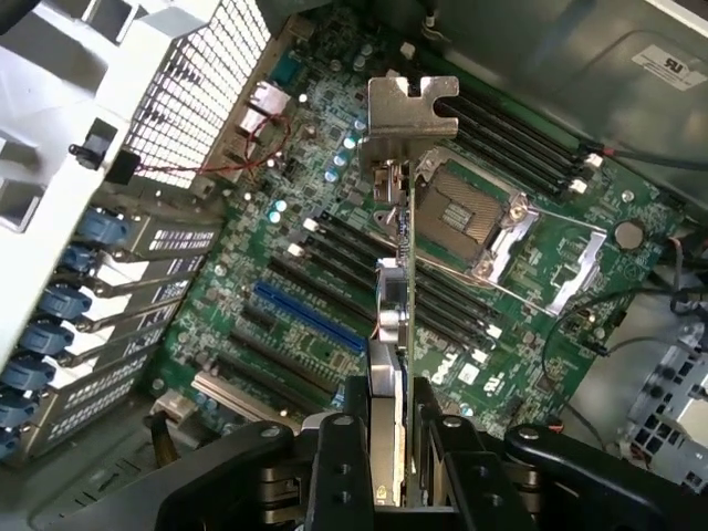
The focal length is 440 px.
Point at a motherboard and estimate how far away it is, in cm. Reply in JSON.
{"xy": [534, 224], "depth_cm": 30.7}
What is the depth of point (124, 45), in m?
0.163
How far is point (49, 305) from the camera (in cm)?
19.8
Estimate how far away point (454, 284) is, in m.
0.313
